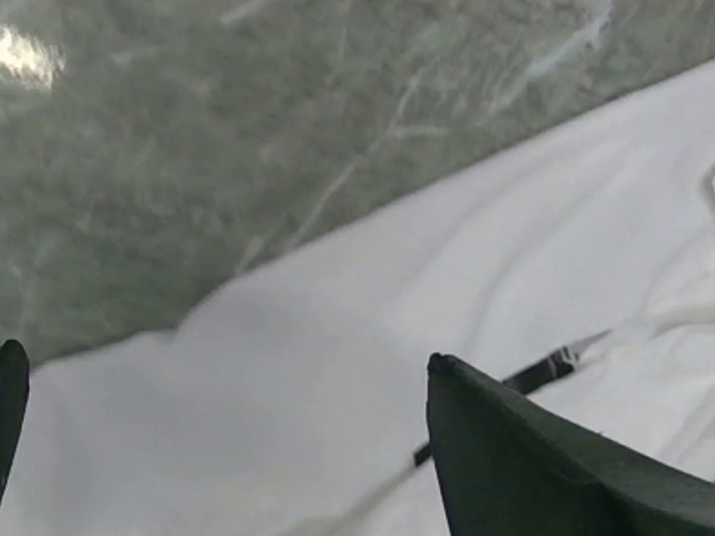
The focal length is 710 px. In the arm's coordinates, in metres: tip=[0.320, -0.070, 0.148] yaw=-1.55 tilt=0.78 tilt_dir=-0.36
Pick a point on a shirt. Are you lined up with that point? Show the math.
Shirt: pixel (401, 442)
Spot straight below the gripper: (116, 272)
Error right in the picture ≈ 0.130 m
Error up in the picture ≈ -0.085 m
Picture right, in the arm's axes = (cos(yaw), sin(yaw)) = (cos(-1.55), sin(-1.55)) = (0.021, -1.000)
Picture up, in the arm's axes = (-sin(yaw), cos(yaw)) = (1.000, 0.021)
Move = error right × picture right + error up × picture up = 0.130 × (0.021, -1.000) + (-0.085) × (1.000, 0.021) = (-0.082, -0.132) m
Goal = tip + move = (0.320, -0.070) + (-0.082, -0.132) = (0.238, -0.202) m
Distance to move = √((-0.082)² + (-0.132)²) = 0.155 m
Lined up (within 0.02 m)? 0.155 ≥ 0.02, so no
